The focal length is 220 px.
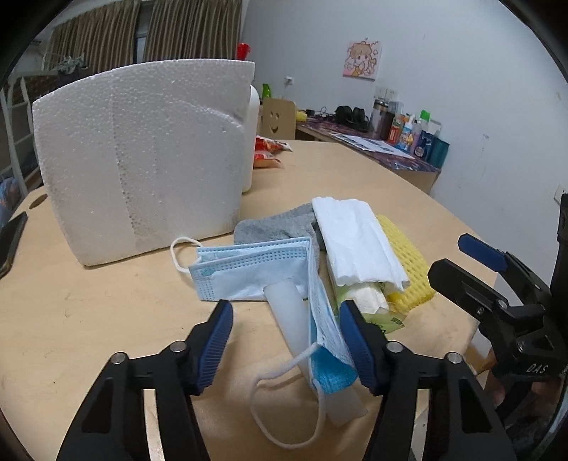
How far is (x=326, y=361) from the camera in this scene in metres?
0.105

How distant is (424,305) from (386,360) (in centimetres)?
15.3

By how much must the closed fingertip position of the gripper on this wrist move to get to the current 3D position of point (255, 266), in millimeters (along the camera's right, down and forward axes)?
(-21, -21, 19)

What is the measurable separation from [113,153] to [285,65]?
7.392 feet

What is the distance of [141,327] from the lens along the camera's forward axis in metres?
0.127

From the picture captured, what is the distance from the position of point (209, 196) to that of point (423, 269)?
20.1cm

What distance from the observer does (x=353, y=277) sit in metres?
0.137

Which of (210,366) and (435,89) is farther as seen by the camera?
(435,89)

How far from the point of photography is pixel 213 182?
0.159 meters

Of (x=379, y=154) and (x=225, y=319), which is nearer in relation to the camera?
(x=225, y=319)

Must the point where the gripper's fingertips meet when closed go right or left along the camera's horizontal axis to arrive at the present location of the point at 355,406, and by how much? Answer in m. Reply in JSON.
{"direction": "right", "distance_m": 0.043}

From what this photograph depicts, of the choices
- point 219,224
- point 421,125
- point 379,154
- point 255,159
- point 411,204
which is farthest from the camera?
point 421,125

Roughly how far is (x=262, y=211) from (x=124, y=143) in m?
0.181

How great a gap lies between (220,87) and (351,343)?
169 mm

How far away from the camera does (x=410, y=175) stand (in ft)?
2.039

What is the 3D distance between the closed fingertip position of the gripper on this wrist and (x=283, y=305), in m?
0.015

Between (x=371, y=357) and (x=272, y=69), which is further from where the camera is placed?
(x=272, y=69)

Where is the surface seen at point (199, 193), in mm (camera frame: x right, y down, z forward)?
(-67, -42, 157)

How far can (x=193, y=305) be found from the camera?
15.2 cm

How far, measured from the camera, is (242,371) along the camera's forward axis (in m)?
0.121

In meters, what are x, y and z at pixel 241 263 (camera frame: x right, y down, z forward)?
(-0.030, 0.012, 0.147)

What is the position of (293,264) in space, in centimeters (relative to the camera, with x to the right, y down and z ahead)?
(0.6, 1.2, 15.3)

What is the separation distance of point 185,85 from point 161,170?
61 mm

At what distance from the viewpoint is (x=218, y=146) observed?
14.2 centimetres

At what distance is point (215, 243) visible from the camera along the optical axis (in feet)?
0.644

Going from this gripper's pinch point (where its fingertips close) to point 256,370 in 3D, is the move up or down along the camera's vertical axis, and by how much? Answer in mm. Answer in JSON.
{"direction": "down", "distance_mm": 44}

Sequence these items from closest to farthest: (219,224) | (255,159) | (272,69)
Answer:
(219,224) < (255,159) < (272,69)
